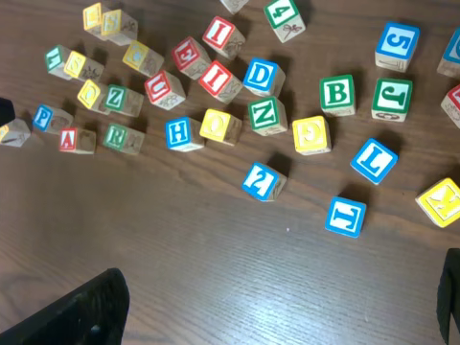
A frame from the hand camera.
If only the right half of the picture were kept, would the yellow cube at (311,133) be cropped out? no
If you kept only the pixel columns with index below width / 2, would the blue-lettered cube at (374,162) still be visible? no
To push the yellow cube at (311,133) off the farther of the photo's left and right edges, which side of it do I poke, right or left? right
